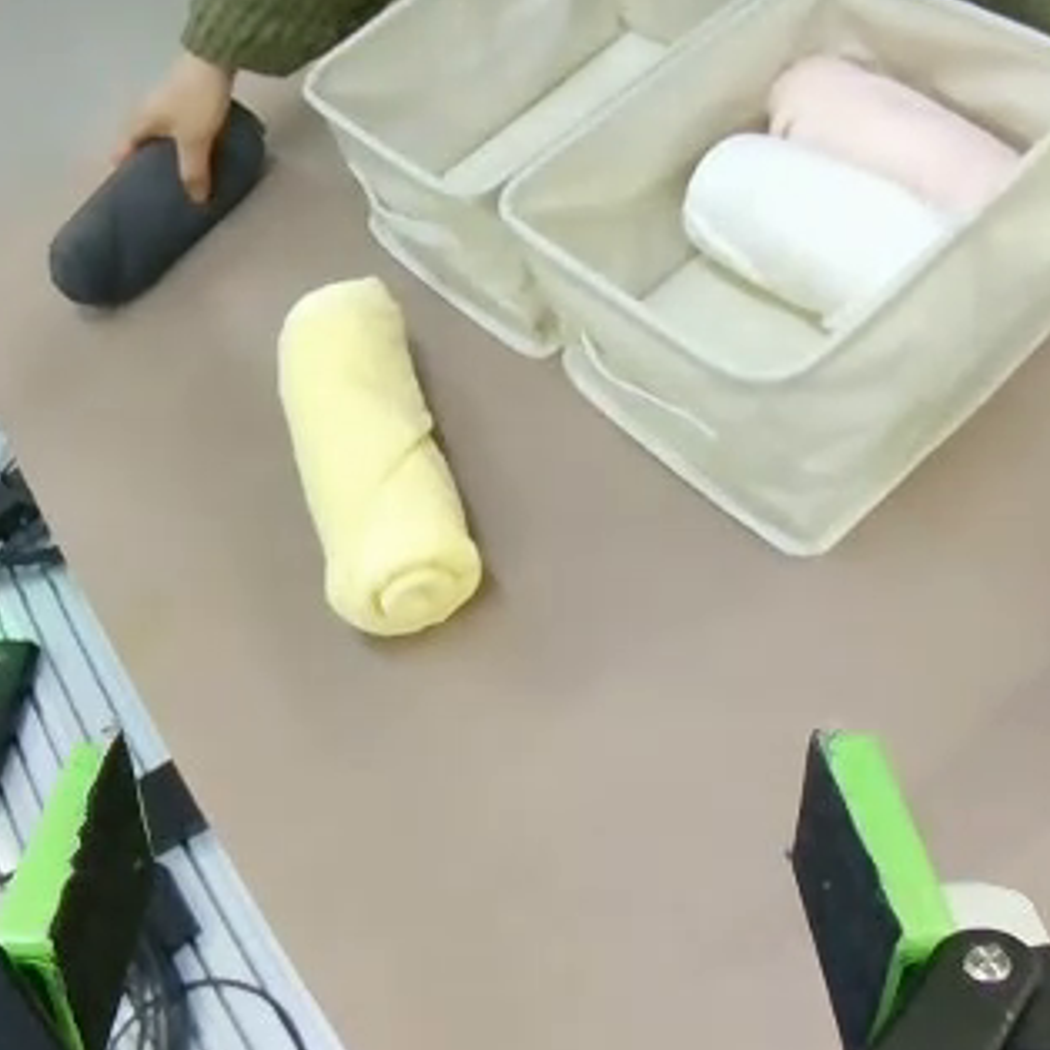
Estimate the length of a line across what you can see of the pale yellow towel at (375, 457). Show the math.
Physical size ≈ 7.8 cm
Opposite edges: (300, 482), (431, 440)
Size in the image = √((431 - 300)² + (482 - 440)²) = 138 px
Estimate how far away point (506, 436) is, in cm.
73.9
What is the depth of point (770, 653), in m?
0.596
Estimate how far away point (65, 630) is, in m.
0.974
